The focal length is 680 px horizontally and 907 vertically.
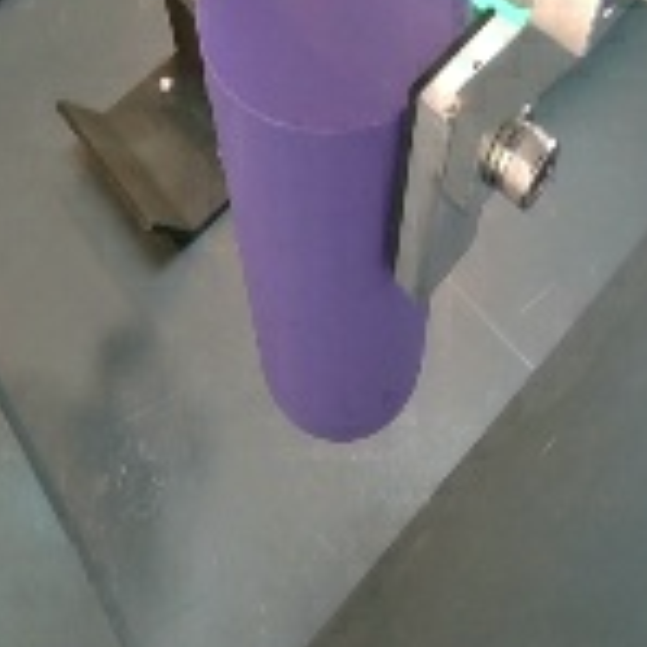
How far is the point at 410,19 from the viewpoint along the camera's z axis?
11.5 centimetres

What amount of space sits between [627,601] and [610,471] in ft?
0.20

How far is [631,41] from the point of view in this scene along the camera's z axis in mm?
507

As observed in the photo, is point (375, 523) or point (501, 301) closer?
point (375, 523)

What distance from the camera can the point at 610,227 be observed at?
44.1cm

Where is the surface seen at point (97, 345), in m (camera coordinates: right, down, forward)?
(-0.146, 0.010, 0.434)

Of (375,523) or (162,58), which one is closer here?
(375,523)

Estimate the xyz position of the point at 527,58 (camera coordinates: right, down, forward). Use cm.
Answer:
(3.1, -3.0, 10.3)

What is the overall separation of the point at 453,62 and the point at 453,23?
0.043ft

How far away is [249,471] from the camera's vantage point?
0.39 m

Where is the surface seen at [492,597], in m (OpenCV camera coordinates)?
(0.071, 0.086, 0.289)

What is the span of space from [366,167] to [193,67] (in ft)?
1.42

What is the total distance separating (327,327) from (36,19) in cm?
52.7

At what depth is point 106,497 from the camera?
0.39 metres

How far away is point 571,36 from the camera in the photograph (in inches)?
3.67

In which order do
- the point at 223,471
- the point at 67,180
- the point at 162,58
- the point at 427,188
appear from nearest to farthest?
1. the point at 427,188
2. the point at 223,471
3. the point at 67,180
4. the point at 162,58

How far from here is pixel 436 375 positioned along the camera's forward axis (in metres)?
0.41

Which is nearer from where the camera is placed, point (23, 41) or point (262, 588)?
point (262, 588)

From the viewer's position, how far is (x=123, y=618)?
0.37 m

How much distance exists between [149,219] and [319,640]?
216 mm

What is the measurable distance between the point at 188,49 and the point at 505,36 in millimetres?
441

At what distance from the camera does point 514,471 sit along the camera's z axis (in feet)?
1.11

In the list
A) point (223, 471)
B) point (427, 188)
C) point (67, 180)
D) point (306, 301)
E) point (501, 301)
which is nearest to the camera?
point (427, 188)
